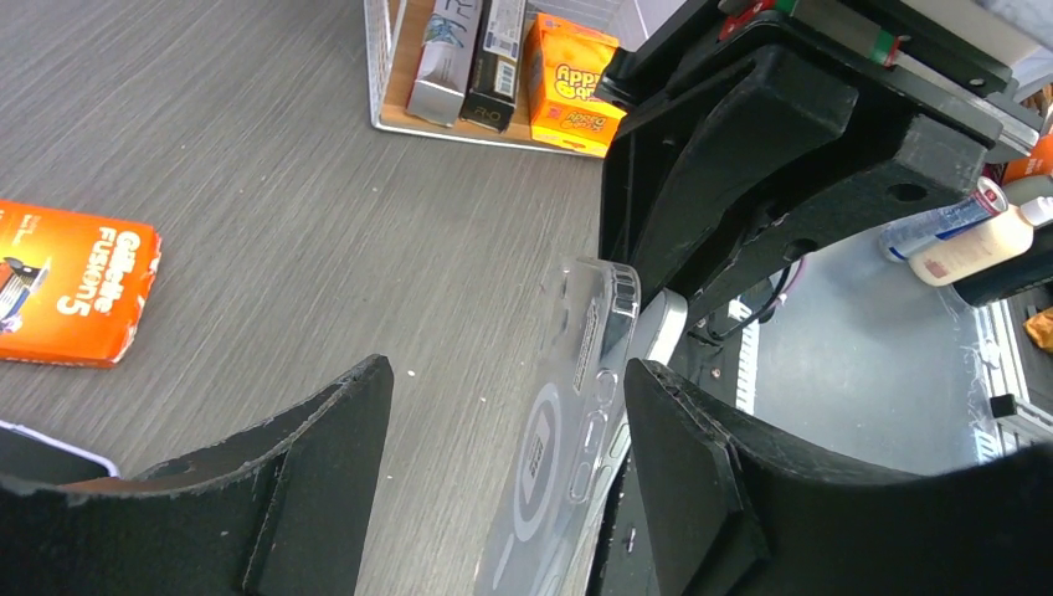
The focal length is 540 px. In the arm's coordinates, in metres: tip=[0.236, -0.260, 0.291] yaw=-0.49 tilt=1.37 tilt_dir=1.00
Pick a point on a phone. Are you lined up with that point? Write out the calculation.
Phone: at (37, 458)
Where the gripper would land if lowered vertically: (380, 495)
Error right in the picture ~ -0.200 m
Error up in the picture ~ 0.009 m
Picture right, in the arm's axes = (cos(yaw), sin(yaw)) = (cos(-0.49), sin(-0.49)) = (0.882, -0.471)
Picture up, in the arm's axes = (-sin(yaw), cos(yaw)) = (0.471, 0.882)
Move = error right * picture right + error up * picture up = -0.200 * (0.882, -0.471) + 0.009 * (0.471, 0.882) = (-0.172, 0.102) m
New position = tip + move = (0.236, -0.260) + (-0.172, 0.102) = (0.064, -0.158) m
Length of the move = sqrt((-0.172)**2 + 0.102**2) = 0.200 m
Lined up (within 0.02 m)? 0.200 >= 0.02, so no
